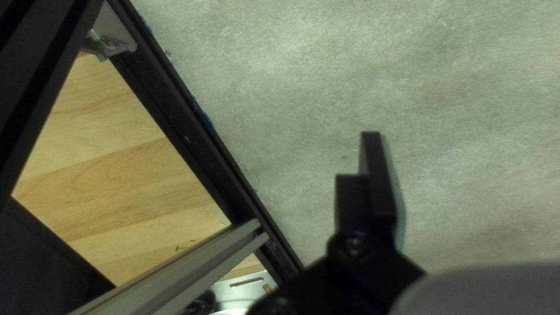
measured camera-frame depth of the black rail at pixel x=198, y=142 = 329 millimetres.
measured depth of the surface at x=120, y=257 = 441 millimetres.
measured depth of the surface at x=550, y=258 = 462 millimetres.
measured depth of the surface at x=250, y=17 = 285 millimetres.
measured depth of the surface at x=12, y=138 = 177 millimetres.
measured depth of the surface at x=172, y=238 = 426 millimetres.
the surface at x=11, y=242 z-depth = 636 millimetres.
